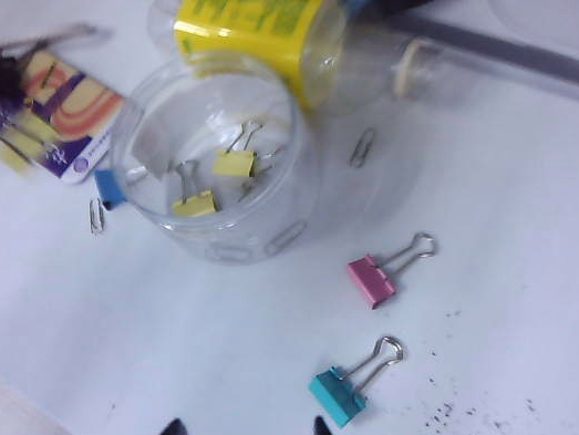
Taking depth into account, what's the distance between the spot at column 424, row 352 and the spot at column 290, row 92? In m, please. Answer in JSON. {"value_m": 0.151}
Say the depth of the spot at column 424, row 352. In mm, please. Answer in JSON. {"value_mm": 251}
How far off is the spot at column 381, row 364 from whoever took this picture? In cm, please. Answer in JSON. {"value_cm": 25.2}
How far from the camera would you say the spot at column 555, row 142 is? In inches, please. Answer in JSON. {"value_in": 10.9}
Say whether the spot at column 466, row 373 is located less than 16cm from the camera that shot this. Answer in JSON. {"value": false}
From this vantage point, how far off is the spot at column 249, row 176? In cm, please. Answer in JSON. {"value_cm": 30.0}
